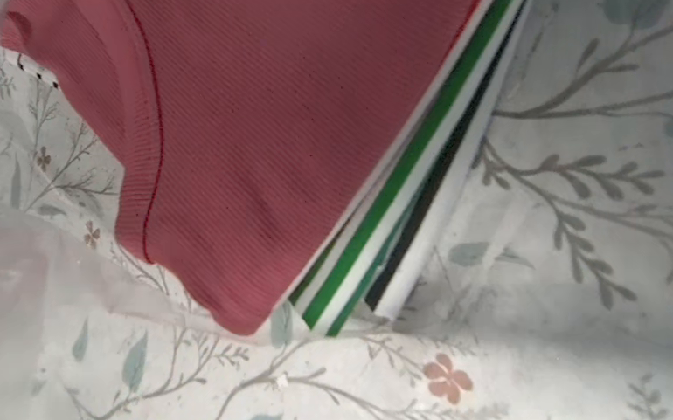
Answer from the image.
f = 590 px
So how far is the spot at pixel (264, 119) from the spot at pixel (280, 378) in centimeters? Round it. 10
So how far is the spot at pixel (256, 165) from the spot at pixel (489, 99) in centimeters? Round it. 7
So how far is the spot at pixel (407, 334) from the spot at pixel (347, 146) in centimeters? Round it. 7
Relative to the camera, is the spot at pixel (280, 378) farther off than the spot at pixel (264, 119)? yes
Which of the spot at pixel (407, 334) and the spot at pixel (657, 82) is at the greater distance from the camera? spot at pixel (407, 334)
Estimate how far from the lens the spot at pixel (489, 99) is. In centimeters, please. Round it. 18
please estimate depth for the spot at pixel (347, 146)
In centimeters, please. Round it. 17
